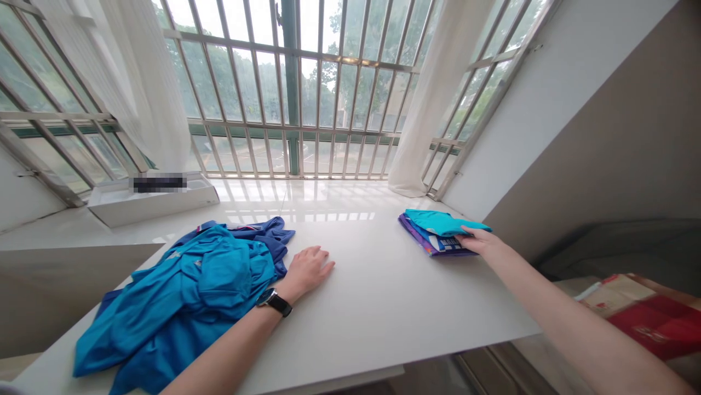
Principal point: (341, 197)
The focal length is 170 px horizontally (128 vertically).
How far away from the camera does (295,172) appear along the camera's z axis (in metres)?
1.227

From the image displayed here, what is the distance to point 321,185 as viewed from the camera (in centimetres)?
126.8

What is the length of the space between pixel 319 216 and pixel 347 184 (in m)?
0.492

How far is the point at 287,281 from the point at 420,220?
454 mm

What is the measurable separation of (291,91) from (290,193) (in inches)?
32.99

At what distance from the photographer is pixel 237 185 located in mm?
1210

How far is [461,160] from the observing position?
86.8 cm

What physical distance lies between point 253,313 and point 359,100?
1215 mm

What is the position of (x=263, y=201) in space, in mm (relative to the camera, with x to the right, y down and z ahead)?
(-631, 47, 1366)

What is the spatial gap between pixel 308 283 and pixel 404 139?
1065 millimetres

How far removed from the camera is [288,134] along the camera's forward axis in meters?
1.071

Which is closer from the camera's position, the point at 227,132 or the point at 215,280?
the point at 215,280

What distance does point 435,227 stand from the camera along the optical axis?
0.491 metres

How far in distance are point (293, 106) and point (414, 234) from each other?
3.413ft

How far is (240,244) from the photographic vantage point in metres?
0.423

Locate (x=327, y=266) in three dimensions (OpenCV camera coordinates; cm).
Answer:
(-3.4, 22.3, 41.0)

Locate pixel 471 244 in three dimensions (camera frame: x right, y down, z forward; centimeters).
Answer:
(32.3, 15.4, 41.8)

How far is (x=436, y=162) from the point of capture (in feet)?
3.437

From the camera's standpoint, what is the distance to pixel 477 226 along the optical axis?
47.6 centimetres
